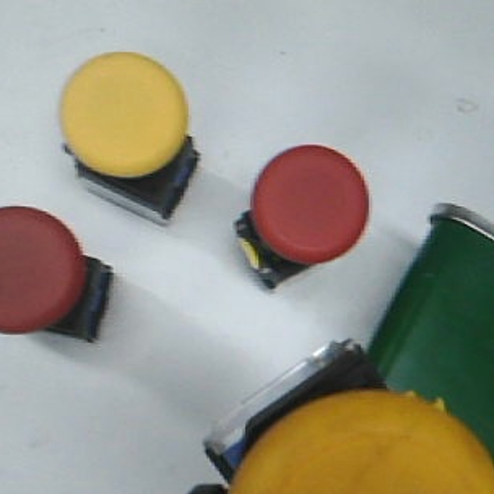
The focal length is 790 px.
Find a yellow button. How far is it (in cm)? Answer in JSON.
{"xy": [124, 104], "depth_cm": 24.4}
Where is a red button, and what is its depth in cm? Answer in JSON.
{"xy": [15, 260], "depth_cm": 23.6}
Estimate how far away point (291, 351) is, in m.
0.32
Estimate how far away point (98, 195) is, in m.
0.31
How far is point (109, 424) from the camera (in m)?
0.31
